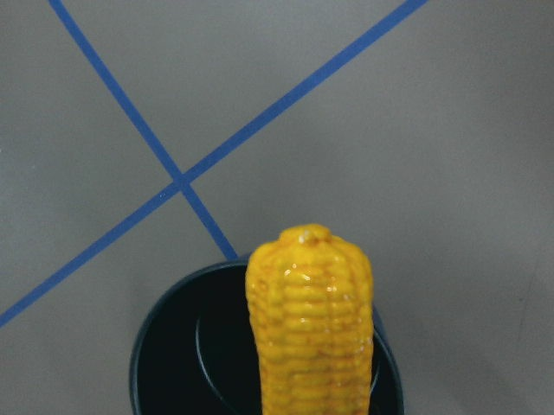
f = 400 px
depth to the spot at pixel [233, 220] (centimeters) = 33.4
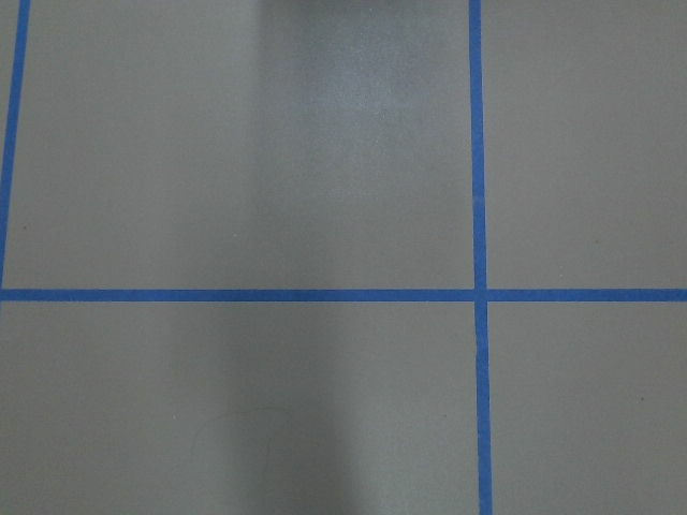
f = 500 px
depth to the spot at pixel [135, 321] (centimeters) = 40.8
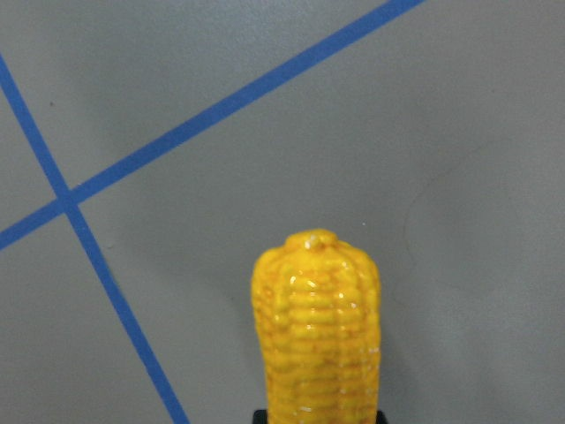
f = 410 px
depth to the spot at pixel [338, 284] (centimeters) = 15.5
